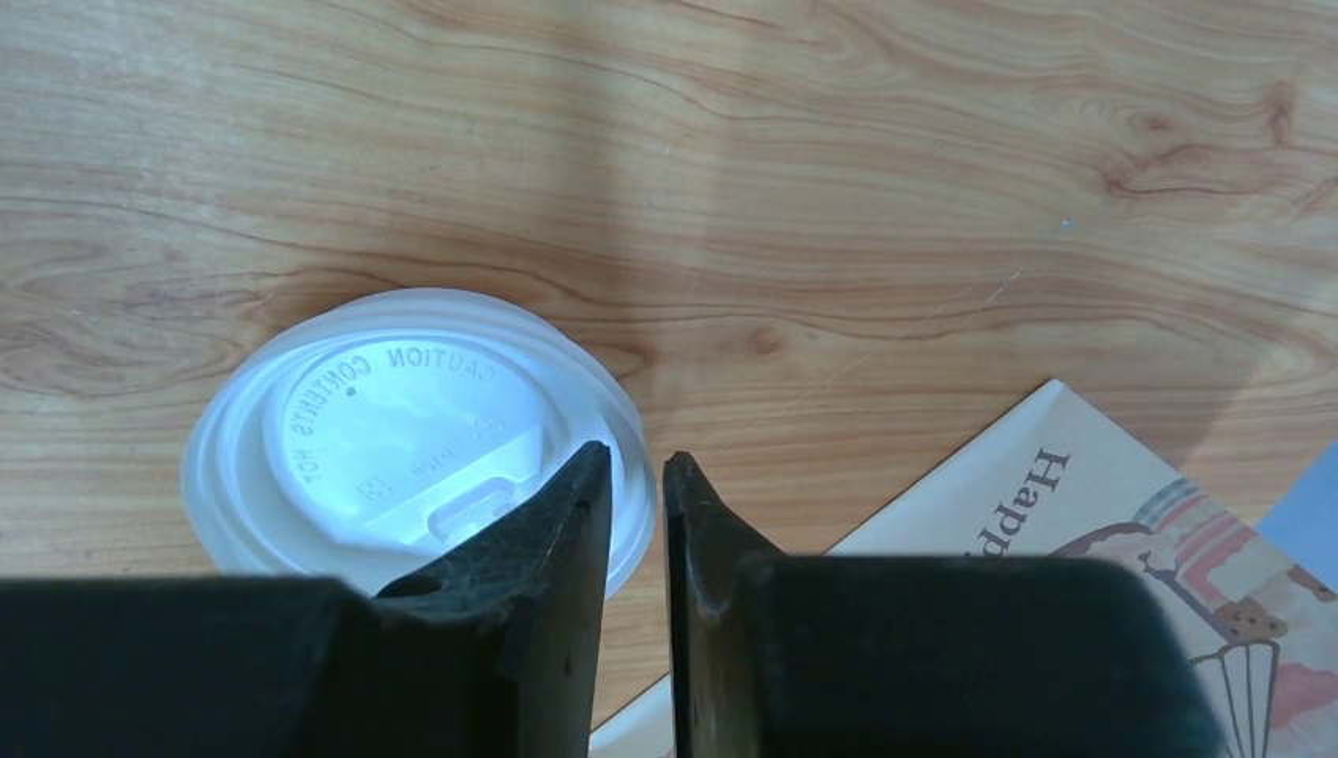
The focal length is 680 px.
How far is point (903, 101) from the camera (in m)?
0.142
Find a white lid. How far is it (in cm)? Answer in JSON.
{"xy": [401, 417], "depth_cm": 13.8}
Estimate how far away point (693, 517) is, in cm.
9.8
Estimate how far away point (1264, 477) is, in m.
0.273
